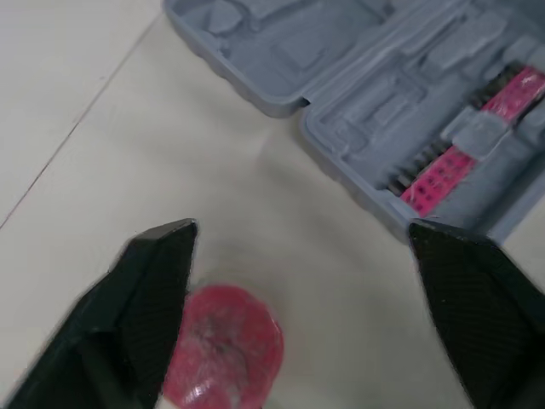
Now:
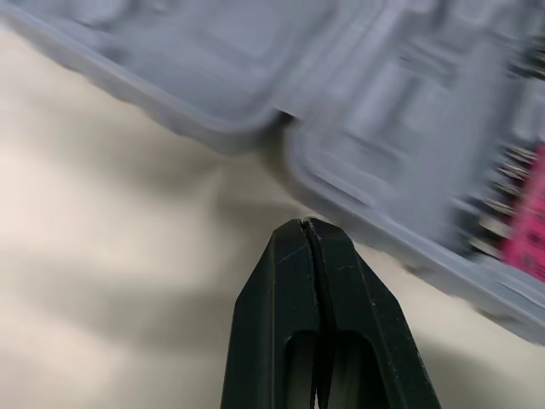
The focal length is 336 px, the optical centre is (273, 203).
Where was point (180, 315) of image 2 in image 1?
[324, 230]
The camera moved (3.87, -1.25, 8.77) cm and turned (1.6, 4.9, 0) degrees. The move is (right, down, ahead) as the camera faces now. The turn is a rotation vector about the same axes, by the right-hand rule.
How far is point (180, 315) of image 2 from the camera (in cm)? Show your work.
Match in image 1: (324, 230)
Lens distortion: small
Corrected for the turn = (324, 230) rotated by (-1.6, -4.9, 0) degrees = (295, 239)
Parallax in x = 295 - 180 = 115 px
Pixels from centre = 295 - 273 = 22 px
Depth = (focal length * move right - pixels from centre * move ahead) / parallax = (336 * 3.87 - 22 * 8.77) / 115 = (1300.32 - 192.94) / 115 = 1107.38 / 115 = 9.6 cm
